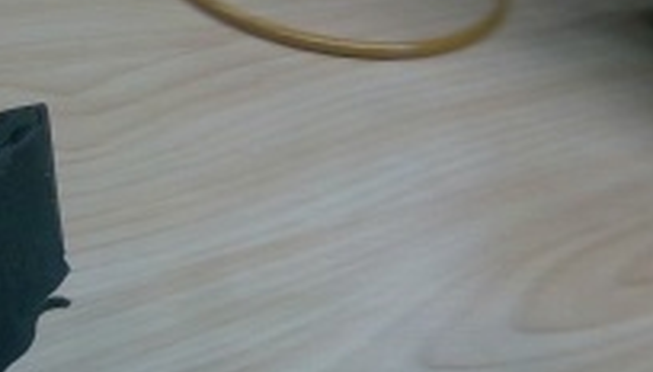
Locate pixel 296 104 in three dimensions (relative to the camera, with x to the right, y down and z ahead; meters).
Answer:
(-0.010, -0.027, 0.221)

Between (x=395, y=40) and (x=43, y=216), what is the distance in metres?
0.193

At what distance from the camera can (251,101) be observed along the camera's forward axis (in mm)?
218

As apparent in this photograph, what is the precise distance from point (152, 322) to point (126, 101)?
0.078 meters

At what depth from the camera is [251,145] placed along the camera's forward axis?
203 mm

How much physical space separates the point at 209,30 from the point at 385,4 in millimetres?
77

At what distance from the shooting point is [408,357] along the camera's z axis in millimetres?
163

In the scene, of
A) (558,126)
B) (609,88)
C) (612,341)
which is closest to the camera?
(612,341)

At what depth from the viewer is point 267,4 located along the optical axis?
26.0 cm

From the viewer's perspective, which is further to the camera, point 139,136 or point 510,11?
point 510,11

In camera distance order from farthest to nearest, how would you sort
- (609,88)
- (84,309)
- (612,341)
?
(609,88) > (612,341) > (84,309)

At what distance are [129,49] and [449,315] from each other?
13.2 centimetres

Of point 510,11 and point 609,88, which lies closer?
point 609,88

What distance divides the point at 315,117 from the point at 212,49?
4.6 centimetres

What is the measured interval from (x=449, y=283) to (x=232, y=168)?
2.62 inches

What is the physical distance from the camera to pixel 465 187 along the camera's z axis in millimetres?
208

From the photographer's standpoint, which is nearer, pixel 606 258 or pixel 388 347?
pixel 388 347

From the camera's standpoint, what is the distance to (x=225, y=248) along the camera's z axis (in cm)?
17.5

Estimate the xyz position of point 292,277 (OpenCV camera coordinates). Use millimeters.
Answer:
(-8, 22, 173)

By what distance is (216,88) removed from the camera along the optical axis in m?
0.219

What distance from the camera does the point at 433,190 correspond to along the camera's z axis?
0.670 ft

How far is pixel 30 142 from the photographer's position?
0.269 feet

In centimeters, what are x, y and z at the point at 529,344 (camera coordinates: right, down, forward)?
(4.9, 3.8, 17.2)
